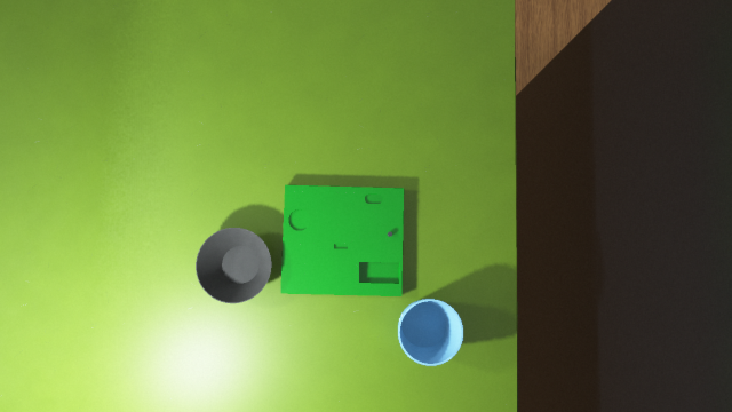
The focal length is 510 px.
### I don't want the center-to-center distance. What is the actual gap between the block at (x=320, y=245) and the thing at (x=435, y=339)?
approx. 2 centimeters

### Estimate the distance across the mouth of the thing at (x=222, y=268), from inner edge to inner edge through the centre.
approx. 12 centimeters

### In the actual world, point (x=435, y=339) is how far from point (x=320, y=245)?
approx. 25 centimeters

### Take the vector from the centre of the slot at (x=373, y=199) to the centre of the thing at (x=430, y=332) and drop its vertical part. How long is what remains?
approx. 23 centimeters

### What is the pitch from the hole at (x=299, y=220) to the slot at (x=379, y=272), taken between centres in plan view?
approx. 16 centimeters

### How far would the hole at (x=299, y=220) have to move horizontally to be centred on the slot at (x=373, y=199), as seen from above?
approx. 13 centimeters

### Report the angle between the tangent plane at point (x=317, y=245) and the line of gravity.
approx. 90 deg

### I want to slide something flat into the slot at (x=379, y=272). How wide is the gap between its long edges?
approx. 4 centimeters

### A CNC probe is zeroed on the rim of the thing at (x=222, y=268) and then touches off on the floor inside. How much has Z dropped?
approx. 5 centimeters

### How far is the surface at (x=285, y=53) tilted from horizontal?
approx. 0 deg

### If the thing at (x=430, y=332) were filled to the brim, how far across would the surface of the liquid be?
approx. 10 centimeters

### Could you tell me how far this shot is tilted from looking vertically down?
approx. 5 deg

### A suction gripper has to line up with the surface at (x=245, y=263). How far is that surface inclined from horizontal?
approx. 0 deg

